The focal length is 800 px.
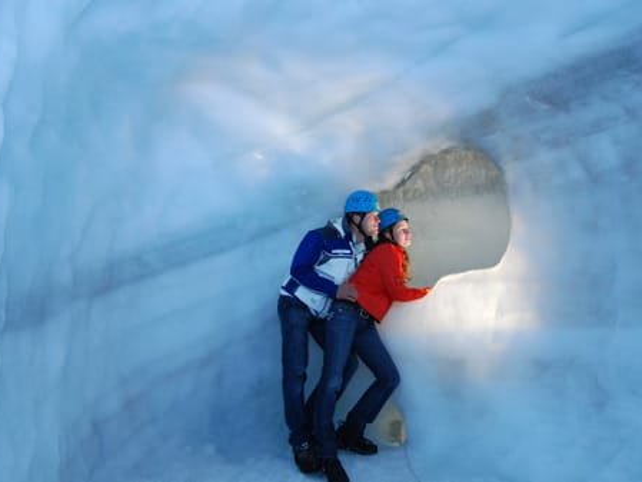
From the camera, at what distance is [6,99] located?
229cm

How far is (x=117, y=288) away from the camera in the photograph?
9.94ft

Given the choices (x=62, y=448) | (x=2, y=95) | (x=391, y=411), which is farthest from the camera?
(x=391, y=411)

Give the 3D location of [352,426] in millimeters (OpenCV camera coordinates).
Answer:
(120, 711, 3065)

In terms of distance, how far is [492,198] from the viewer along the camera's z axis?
11.3 feet

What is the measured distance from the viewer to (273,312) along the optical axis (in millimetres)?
3357

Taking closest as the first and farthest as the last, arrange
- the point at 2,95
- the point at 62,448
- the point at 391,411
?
1. the point at 2,95
2. the point at 62,448
3. the point at 391,411

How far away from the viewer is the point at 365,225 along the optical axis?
3.08 metres

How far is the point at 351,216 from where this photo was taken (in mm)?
3104

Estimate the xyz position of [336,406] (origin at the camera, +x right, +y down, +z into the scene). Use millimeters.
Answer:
(65, 689, 3330)

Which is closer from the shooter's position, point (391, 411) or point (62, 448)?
point (62, 448)

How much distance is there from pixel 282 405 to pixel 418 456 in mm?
626

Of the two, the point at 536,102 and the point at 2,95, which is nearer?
the point at 2,95

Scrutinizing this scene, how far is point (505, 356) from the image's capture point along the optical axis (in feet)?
9.88

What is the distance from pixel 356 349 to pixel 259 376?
0.52m

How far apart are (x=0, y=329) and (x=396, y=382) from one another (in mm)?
1441

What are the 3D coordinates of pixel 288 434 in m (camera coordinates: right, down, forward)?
(-0.14, 0.80, 3.31)

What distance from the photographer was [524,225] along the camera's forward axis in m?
3.07

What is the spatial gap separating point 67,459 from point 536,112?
2.10 metres

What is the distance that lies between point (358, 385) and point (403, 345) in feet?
0.94

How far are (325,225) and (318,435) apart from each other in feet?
2.92

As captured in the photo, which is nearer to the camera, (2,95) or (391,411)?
(2,95)

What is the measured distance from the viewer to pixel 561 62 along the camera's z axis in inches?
116
